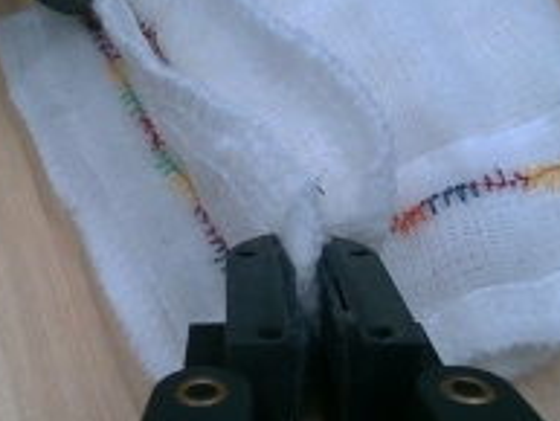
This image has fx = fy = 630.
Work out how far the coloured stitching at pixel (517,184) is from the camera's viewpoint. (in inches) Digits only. 5.2
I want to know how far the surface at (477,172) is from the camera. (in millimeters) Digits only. 132
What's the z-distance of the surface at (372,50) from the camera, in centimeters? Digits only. 13.4
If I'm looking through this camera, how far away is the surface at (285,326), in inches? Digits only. 3.0
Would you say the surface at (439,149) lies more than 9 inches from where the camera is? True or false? False.
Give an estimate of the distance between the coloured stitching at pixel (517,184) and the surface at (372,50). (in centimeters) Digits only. 4.0
